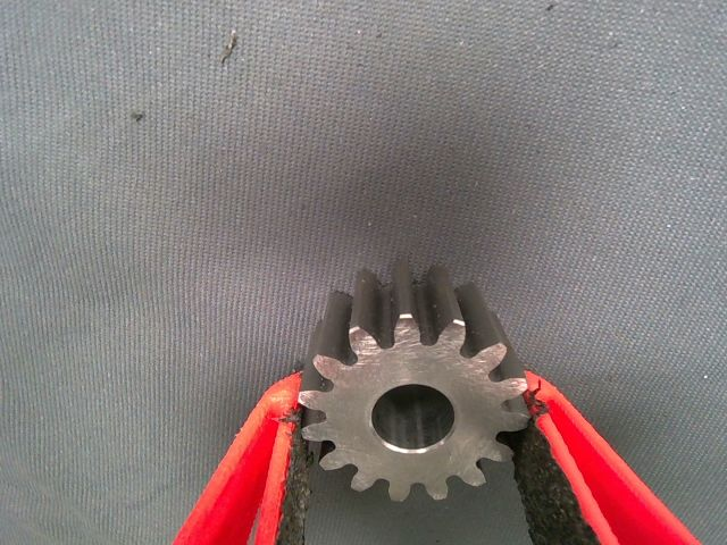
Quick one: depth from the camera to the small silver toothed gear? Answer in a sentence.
The z-distance from the camera to the small silver toothed gear is 3 inches.
